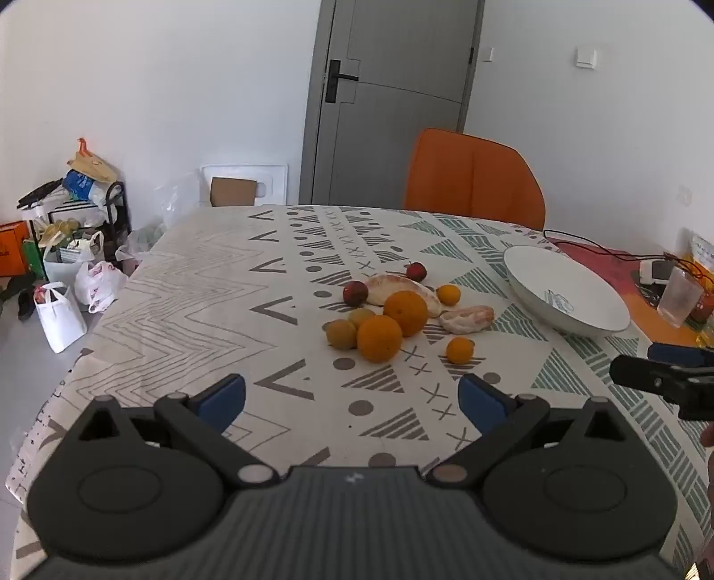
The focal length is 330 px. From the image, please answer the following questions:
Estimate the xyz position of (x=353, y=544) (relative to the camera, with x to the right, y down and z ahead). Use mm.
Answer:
(0, 38, 42)

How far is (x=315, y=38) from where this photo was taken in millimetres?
1236

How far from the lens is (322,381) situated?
250 millimetres

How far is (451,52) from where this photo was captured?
1.378 metres

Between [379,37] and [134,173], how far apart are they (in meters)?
1.452

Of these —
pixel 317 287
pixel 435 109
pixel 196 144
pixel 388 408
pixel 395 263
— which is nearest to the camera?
pixel 388 408

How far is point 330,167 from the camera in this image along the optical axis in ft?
5.394

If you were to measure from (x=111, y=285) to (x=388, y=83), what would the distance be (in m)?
1.620

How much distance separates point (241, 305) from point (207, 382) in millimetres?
97

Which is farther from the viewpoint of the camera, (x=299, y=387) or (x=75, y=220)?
(x=75, y=220)

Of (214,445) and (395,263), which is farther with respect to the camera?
(395,263)

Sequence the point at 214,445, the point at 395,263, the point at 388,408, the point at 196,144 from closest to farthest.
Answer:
the point at 214,445
the point at 388,408
the point at 395,263
the point at 196,144

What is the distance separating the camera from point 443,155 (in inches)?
31.48

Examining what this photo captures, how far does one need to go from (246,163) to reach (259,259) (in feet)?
4.565

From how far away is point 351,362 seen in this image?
270 mm

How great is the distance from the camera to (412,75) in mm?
1433

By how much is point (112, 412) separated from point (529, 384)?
30.5 centimetres

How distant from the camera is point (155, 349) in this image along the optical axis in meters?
0.243

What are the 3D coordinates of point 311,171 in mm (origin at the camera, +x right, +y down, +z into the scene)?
(-226, -663, 1635)

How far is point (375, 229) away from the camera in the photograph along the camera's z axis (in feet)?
1.644

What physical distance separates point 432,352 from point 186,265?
0.951 feet

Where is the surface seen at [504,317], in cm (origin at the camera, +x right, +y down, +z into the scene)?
(17.1, 2.2, 35.1)

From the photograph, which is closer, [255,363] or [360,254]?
[255,363]
